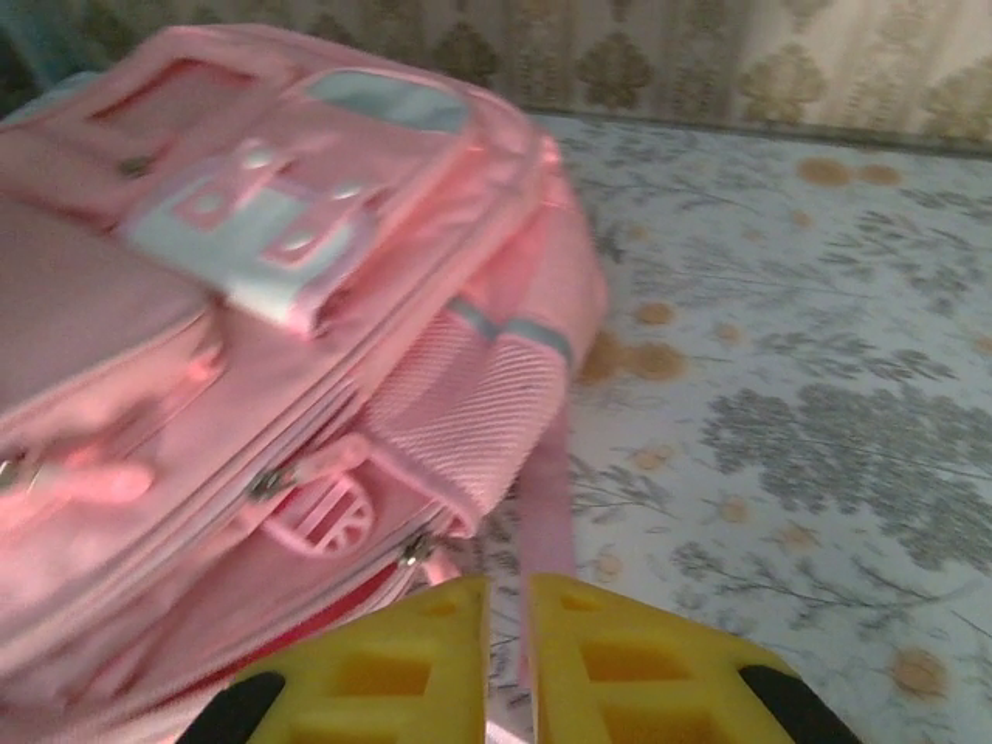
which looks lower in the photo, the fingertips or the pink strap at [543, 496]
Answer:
The fingertips.
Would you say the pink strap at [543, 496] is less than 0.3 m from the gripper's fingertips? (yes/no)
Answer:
Yes.
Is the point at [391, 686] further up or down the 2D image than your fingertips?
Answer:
Down.
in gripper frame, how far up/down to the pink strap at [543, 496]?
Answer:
0.112 m down.
